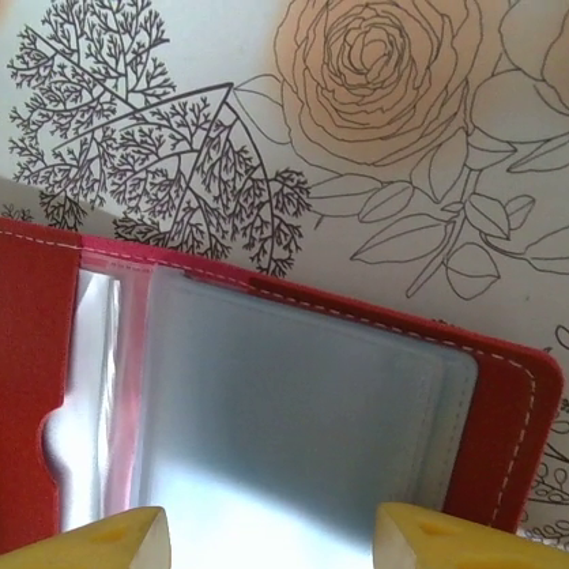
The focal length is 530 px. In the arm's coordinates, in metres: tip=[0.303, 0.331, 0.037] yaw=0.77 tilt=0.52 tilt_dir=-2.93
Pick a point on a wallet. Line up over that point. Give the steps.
Wallet: pixel (87, 377)
Where the gripper would land: (303, 492)
Offset right in the picture ≈ -0.053 m
Offset up in the picture ≈ 0.019 m
Picture right, in the arm's axes = (cos(yaw), sin(yaw)) = (cos(0.77), sin(0.77)) = (0.718, 0.696)
Picture up, in the arm's axes = (-sin(yaw), cos(yaw)) = (-0.696, 0.718)
Move = offset right × picture right + offset up × picture up = -0.053 × (0.718, 0.696) + 0.019 × (-0.696, 0.718) = (-0.051, -0.023) m
Target = tip + move = (0.303, 0.331) + (-0.051, -0.023) = (0.252, 0.308) m
Length of the move = √((-0.051)² + (-0.023)²) = 0.056 m
Lined up to begin with (within 0.02 m)? 0.056 ≥ 0.02, so no
